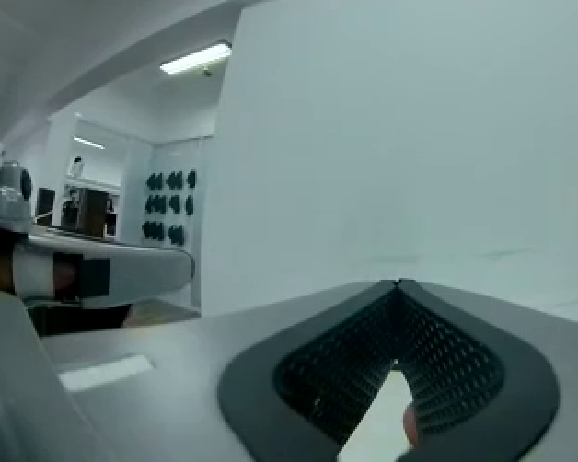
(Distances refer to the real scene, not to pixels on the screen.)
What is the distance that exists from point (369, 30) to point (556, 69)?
2.132ft

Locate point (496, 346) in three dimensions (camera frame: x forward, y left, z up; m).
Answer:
(0.061, -0.050, -0.035)

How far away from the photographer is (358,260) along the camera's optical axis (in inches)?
30.63

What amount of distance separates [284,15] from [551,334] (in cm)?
129.1

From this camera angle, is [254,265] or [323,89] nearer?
[323,89]

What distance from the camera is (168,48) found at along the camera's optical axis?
61.46 inches

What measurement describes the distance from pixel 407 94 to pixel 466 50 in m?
0.244

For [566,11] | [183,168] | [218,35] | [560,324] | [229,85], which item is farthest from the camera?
[183,168]

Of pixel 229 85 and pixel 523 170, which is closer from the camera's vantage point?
pixel 523 170

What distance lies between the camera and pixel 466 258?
0.618 metres

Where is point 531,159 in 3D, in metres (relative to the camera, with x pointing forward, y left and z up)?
(0.510, -0.606, 0.152)

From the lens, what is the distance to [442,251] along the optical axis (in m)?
0.652

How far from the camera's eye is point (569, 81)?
1.382 ft

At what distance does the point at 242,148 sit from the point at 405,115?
59.4cm

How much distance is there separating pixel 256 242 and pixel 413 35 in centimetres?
85.3

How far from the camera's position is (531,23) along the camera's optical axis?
0.460m

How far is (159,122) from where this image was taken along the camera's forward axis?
4.257 meters

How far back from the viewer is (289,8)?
958mm

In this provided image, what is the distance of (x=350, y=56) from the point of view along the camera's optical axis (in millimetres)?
797

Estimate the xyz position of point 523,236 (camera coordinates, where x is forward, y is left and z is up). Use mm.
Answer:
(534, -560, -52)

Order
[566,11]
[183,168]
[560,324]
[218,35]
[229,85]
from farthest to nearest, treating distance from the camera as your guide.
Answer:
[183,168] → [218,35] → [229,85] → [566,11] → [560,324]

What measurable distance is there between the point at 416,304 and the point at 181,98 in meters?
4.392

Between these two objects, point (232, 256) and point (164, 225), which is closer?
point (232, 256)
